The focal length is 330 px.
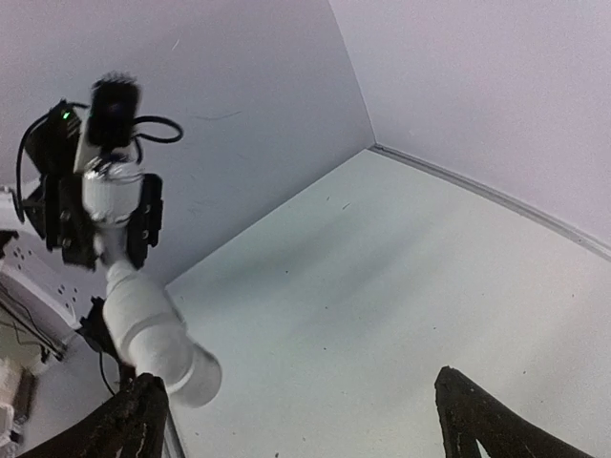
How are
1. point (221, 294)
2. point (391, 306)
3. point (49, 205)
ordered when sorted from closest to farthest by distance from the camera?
1. point (49, 205)
2. point (391, 306)
3. point (221, 294)

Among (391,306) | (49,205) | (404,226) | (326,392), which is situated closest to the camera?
(49,205)

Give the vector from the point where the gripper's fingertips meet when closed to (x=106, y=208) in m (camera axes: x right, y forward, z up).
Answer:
(-0.115, 0.077, 0.064)

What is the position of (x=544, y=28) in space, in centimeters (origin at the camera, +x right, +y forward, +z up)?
(34.4, 30.9, 28.2)

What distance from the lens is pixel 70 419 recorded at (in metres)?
0.519

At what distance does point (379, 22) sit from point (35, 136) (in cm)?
65.5

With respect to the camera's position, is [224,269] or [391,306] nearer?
[391,306]

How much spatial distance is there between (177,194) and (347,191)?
1.284 feet

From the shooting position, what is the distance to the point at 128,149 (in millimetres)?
219

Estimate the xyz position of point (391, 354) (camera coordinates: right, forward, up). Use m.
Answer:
(0.132, 0.431, -0.177)

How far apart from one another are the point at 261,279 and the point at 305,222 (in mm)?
166

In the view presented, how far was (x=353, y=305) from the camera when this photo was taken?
0.522 meters

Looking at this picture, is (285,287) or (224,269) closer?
(285,287)

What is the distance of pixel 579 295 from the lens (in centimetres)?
35.4

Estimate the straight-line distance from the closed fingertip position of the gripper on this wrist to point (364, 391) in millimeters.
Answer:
366

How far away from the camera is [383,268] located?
554 millimetres

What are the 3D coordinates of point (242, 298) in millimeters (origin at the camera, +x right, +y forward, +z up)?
(-109, 631, -135)

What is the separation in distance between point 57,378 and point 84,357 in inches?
4.56

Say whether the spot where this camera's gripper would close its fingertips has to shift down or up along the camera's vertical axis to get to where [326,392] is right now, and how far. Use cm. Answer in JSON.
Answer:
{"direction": "down", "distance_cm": 17.9}

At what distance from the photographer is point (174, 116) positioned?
63.5cm

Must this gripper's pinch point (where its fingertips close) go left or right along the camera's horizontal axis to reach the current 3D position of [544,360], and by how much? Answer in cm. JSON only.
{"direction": "right", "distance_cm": 31.8}

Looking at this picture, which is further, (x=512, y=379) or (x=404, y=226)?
(x=404, y=226)

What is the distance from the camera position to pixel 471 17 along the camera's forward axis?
1.335 ft

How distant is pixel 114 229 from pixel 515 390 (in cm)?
45.5

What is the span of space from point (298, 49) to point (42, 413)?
109.5cm

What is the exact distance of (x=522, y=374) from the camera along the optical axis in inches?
12.84

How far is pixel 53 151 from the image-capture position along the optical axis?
0.245 m
